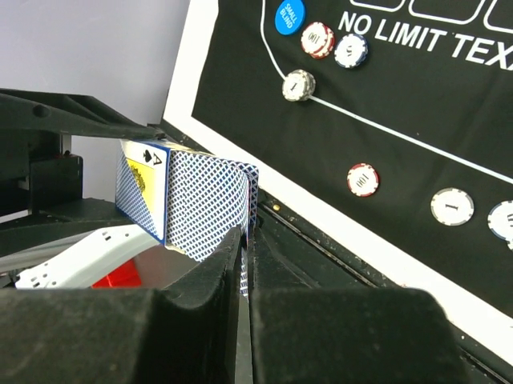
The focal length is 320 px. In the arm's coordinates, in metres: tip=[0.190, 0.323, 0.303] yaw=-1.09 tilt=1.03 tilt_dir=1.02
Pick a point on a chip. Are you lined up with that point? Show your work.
Chip: pixel (362, 176)
Spot straight below the gripper: (415, 200)
Error right in the picture ~ -0.060 m
Error up in the picture ~ 0.029 m
Picture right, in the arm's axes = (cos(yaw), sin(yaw)) = (cos(-1.09), sin(-1.09)) = (0.462, -0.887)
Picture up, in the arm's axes = (-sin(yaw), cos(yaw)) = (0.887, 0.462)
Move = error right * picture right + error up * picture up = -0.060 * (0.462, -0.887) + 0.029 * (0.887, 0.462) = (-0.002, 0.067) m
New position = tip + move = (0.190, 0.323) + (-0.002, 0.067) = (0.188, 0.390) m
Distance to move = sqrt((-0.002)**2 + 0.067**2) = 0.067 m
Lined up (within 0.02 m)? 0.067 >= 0.02, so no
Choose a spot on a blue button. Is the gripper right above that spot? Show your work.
Blue button: pixel (289, 19)
Spot straight below the gripper: (415, 200)
Error right in the picture ~ -0.165 m
Error up in the picture ~ 0.257 m
Picture right, in the arm's axes = (cos(yaw), sin(yaw)) = (cos(-1.09), sin(-1.09)) = (0.462, -0.887)
Picture up, in the arm's axes = (-sin(yaw), cos(yaw)) = (0.887, 0.462)
Move = error right * picture right + error up * picture up = -0.165 * (0.462, -0.887) + 0.257 * (0.887, 0.462) = (0.152, 0.265) m
New position = tip + move = (0.190, 0.323) + (0.152, 0.265) = (0.342, 0.588) m
Distance to move = sqrt(0.152**2 + 0.265**2) = 0.305 m
Lined up (within 0.02 m)? 0.305 >= 0.02, so no
